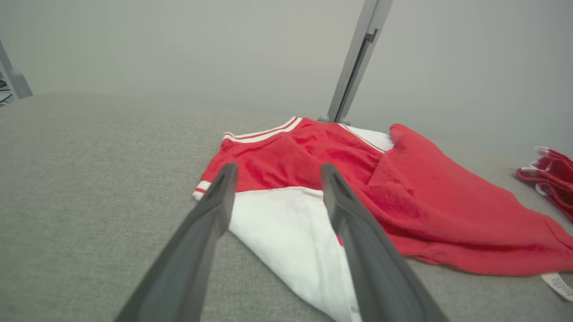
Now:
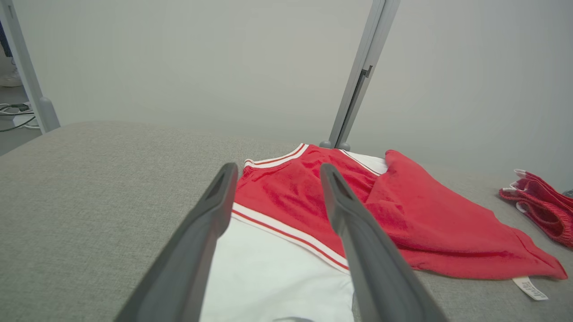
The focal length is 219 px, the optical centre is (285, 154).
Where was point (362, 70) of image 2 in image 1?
[366, 35]
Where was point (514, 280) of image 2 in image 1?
[542, 276]
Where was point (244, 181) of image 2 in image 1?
[222, 156]
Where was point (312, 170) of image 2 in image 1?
[305, 146]
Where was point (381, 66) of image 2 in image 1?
[386, 31]
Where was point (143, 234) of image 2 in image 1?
[86, 225]
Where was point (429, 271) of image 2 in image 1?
[445, 265]
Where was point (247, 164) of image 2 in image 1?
[226, 137]
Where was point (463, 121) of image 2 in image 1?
[475, 94]
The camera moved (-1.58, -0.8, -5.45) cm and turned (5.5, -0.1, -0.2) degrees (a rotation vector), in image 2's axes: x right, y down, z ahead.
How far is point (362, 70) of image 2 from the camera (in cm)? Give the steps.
Same point in image 1: (366, 35)
Lens distortion: small
Without the rotation = (366, 35) rotated by (-5.5, 0.1, 0.2) degrees = (363, 61)
Disparity in y = 61 - 70 = -9 px, too small to triangulate
Depth by eye ≈ 64.1 cm
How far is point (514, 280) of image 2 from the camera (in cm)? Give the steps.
Same point in image 1: (542, 276)
Lens distortion: too large to triangulate
Depth by eye ≈ 24.0 cm
